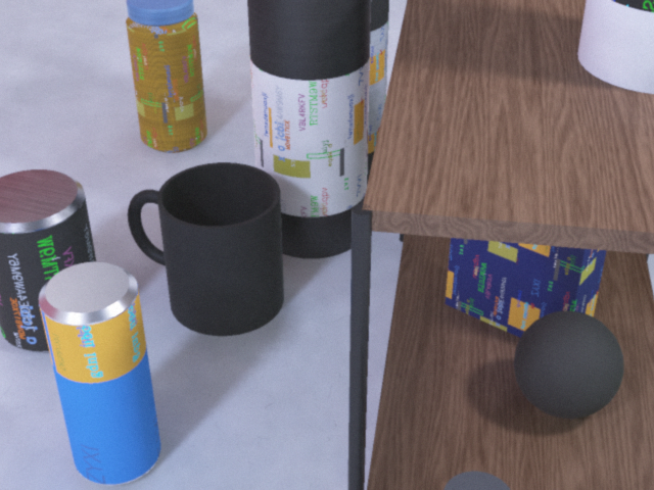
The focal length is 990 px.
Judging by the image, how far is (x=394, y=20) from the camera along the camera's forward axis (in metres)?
1.161

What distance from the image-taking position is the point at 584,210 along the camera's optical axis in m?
0.393

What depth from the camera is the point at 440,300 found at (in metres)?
0.720

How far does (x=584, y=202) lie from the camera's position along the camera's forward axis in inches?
15.66

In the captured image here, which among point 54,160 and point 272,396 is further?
point 54,160

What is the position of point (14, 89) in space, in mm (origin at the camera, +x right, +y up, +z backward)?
(-323, 161, -1021)

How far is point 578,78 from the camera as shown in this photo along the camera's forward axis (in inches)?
19.25

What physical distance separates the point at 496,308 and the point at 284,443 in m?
0.178

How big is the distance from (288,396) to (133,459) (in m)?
0.118

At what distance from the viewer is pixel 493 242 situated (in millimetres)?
660

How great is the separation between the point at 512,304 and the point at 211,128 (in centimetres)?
39.6

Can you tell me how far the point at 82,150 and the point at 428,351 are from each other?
1.365 ft

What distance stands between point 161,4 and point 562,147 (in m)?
0.501

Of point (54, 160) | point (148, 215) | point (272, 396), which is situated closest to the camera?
point (272, 396)

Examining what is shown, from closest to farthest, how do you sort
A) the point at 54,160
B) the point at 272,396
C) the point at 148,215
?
the point at 272,396, the point at 148,215, the point at 54,160

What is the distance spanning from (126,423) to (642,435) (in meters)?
0.314

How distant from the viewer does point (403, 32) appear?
0.535 meters

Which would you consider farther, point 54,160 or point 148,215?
point 54,160

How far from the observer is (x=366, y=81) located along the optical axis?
72.0cm

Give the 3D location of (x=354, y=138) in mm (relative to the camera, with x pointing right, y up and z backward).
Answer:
(20, 79, -732)

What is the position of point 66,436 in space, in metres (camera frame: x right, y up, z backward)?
(-0.165, -0.122, -0.626)

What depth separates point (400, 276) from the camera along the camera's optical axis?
74.4cm
